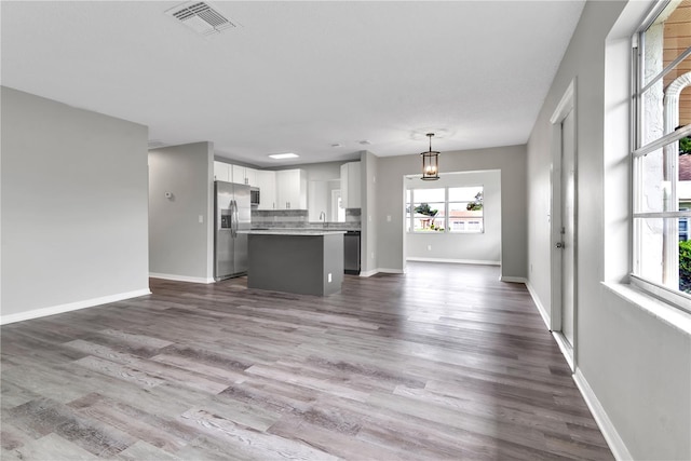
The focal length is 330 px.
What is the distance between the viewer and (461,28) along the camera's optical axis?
7.91 ft

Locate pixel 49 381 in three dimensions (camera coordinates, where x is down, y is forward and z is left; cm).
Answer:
(101, 219, 197)

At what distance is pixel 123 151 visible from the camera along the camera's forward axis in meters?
4.58

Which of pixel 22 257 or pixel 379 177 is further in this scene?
pixel 379 177

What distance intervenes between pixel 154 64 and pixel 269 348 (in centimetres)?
272

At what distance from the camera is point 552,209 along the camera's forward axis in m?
3.23

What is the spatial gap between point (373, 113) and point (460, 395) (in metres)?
3.43

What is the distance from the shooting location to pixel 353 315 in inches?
149

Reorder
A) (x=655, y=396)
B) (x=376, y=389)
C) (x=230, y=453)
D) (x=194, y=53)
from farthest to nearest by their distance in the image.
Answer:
(x=194, y=53)
(x=376, y=389)
(x=230, y=453)
(x=655, y=396)

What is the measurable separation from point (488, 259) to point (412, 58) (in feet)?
22.5

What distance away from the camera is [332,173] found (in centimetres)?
770

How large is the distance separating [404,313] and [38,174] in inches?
175

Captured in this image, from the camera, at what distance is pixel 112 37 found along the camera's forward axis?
2.52m

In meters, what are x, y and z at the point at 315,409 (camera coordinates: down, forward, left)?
(1.01, 1.86, 0.17)

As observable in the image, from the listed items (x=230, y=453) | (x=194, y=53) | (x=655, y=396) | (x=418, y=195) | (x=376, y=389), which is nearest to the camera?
(x=655, y=396)

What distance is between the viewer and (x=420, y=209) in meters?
9.45

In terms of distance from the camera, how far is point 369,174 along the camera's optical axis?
22.2 ft

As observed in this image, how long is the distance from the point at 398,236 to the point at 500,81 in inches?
161

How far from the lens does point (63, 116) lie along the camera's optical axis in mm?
3914

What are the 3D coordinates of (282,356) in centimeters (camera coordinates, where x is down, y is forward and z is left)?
(100, 260, 50)

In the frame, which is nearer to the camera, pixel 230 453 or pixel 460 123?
pixel 230 453

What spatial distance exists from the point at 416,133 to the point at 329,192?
4089 millimetres
